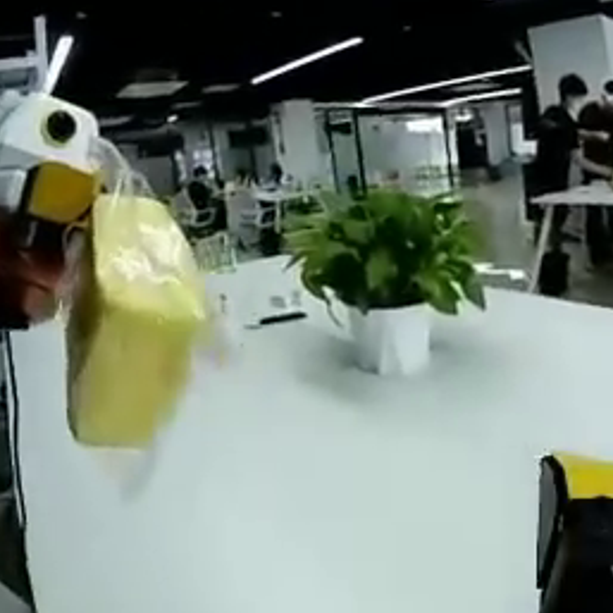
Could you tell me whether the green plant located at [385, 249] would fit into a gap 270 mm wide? yes
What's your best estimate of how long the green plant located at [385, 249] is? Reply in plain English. The real-world length of the green plant located at [385, 249] comes to approximately 308 mm.
